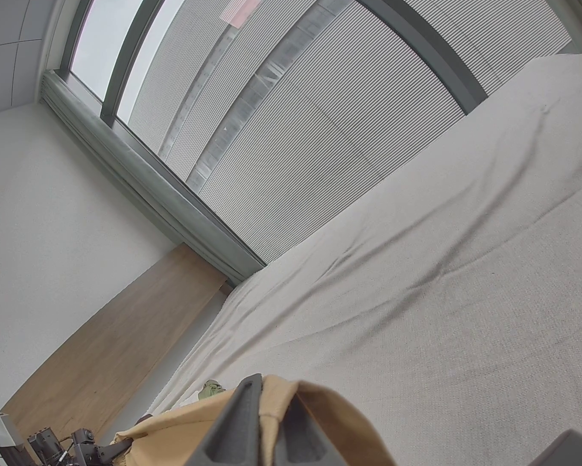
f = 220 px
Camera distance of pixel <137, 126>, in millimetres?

around 1243mm

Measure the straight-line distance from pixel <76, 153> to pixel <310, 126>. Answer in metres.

around 1.700m

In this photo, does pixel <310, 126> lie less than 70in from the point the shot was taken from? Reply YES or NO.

YES

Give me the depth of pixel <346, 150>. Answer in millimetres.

around 996mm

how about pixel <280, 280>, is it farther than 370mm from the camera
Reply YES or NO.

YES

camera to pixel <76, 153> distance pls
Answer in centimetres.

around 117.7cm

